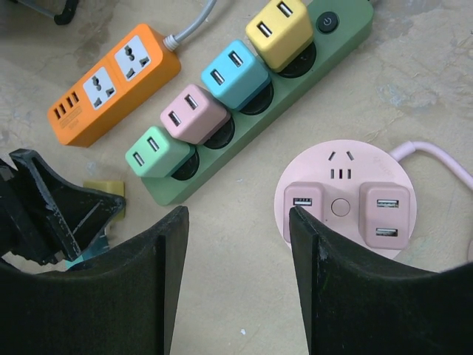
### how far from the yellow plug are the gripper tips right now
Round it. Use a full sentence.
The separation between the fingertips and the yellow plug measures 21 cm.

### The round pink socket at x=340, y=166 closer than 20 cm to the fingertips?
Yes

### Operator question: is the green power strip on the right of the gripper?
Yes

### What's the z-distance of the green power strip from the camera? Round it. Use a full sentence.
The camera sees the green power strip at a depth of 22 cm.

